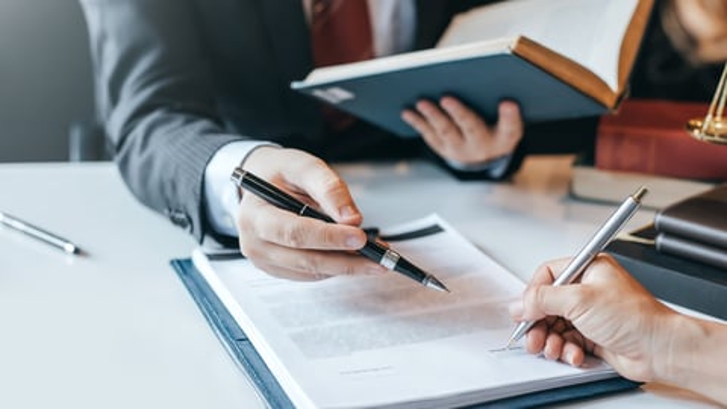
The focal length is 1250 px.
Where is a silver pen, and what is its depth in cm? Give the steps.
Position in the image: (589, 250)
Edge pixels: (508, 347), (644, 188)
Span in the image = √((644 - 508)² + (347 - 188)²) = 209 px
Actual span ≈ 12.5 cm
Depth = focal length · actual span / span in the image = 1250 · 12.5 / 209 = 74.8 cm
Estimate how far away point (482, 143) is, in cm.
111.2
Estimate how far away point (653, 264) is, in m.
0.862
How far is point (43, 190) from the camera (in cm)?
106.2
